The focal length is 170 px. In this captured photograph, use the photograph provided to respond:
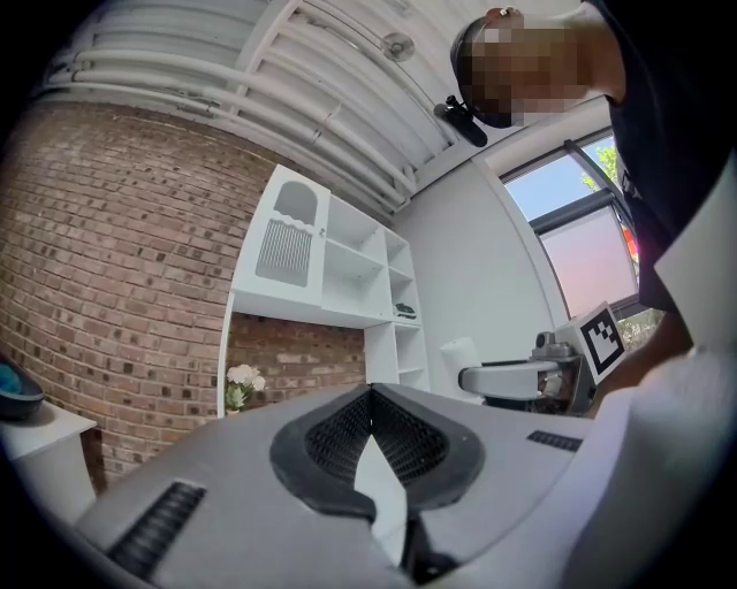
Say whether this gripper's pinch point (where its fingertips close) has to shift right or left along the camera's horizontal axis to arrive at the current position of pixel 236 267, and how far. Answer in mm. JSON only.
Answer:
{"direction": "left", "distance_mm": 430}

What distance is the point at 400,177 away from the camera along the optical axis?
1.416 meters

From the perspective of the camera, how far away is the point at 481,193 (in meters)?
1.263

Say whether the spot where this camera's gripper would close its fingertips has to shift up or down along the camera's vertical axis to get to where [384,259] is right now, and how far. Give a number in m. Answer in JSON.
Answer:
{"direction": "up", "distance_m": 0.265}

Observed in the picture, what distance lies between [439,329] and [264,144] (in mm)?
2100

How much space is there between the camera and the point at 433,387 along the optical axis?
4.024 feet

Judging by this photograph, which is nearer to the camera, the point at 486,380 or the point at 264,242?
the point at 486,380

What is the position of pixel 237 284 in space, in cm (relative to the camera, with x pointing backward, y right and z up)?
(-46.0, -40.7, 2.7)

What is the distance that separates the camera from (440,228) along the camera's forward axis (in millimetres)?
1517

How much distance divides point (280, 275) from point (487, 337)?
1281mm

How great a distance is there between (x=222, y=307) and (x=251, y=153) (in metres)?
1.193

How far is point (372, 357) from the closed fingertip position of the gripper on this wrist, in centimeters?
92.5

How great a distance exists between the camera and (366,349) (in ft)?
3.357

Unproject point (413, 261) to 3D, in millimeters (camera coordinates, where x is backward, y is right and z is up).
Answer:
(-1660, 430, 312)

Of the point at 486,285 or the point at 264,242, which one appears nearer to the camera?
the point at 264,242

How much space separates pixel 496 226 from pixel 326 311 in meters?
1.392

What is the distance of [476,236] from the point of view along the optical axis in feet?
4.120

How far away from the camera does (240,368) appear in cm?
53.7

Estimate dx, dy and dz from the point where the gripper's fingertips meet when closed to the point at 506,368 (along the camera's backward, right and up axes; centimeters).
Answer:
(-5.0, 14.7, -3.3)

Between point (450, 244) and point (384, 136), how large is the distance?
1275mm

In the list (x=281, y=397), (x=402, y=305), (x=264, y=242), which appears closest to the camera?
(x=264, y=242)

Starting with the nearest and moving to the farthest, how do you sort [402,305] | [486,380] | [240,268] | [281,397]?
[486,380], [240,268], [281,397], [402,305]

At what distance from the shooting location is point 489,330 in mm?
1050

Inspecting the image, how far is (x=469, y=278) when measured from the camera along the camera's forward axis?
123.7 centimetres

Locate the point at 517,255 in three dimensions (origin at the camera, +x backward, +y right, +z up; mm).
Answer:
(-1004, 1046, 267)

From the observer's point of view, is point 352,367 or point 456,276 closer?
point 352,367

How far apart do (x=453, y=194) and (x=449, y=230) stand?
41.2 cm
